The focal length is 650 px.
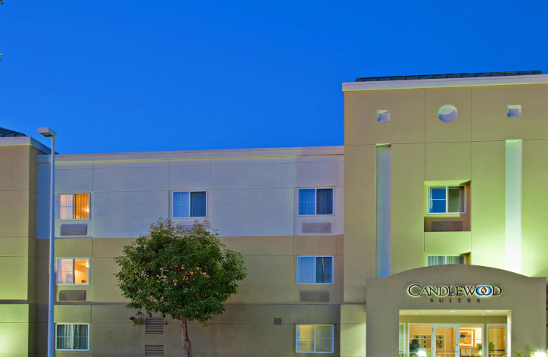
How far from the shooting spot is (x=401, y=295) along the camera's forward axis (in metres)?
25.4

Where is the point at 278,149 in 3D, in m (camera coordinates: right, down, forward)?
(0.22, -1.28, 29.00)

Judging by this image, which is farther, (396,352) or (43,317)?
(43,317)

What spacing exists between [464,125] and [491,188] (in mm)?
2810

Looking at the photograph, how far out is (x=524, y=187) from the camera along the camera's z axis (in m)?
26.3

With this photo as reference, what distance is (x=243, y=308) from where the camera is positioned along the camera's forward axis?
1128 inches

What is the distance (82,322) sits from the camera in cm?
2948

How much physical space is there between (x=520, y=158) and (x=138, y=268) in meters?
16.0

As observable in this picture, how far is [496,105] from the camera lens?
2681cm

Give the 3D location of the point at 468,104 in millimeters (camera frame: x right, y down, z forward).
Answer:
(8081, -3044, 26980)

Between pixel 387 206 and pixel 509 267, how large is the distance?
5.43 metres

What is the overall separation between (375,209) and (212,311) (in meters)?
7.91

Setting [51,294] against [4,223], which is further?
[4,223]

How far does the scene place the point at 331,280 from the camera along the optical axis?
28497 mm

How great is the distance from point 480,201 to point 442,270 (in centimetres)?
352

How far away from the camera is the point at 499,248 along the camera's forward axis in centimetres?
2642

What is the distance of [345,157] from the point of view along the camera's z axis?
1094 inches

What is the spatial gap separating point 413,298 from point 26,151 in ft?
60.3

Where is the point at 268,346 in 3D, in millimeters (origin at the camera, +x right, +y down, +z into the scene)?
(-244, 7284, 28356)

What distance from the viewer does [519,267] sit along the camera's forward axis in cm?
2611
